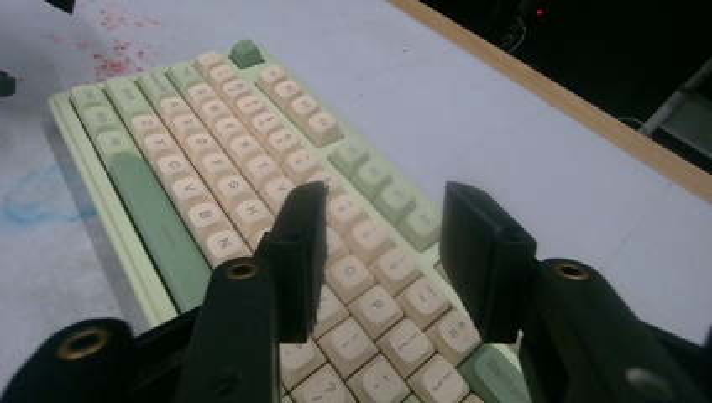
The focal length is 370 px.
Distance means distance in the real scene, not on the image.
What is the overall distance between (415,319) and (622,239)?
18.9 centimetres

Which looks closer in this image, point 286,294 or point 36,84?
point 286,294

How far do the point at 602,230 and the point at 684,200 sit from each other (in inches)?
4.06

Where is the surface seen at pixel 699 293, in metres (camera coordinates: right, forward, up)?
(0.219, 0.231, -0.059)

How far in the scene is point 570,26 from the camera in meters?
1.474

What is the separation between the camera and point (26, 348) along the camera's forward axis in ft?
0.483

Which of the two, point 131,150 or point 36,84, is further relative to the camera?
point 36,84

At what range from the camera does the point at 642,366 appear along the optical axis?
0.049m

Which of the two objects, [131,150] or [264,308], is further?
[131,150]

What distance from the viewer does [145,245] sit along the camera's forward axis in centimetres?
16.5

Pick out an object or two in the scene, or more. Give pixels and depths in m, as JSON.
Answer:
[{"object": "keys", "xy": [252, 158], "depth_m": 0.199}]

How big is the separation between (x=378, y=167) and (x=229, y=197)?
7.8 cm

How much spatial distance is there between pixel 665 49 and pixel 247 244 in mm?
1636

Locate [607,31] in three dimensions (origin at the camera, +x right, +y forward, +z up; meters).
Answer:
(0.954, 1.371, 0.645)

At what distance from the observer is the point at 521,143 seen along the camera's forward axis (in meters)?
0.307

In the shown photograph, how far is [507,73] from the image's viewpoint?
43.2cm

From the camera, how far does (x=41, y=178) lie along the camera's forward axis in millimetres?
201

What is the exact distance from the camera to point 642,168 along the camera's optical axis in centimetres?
31.3
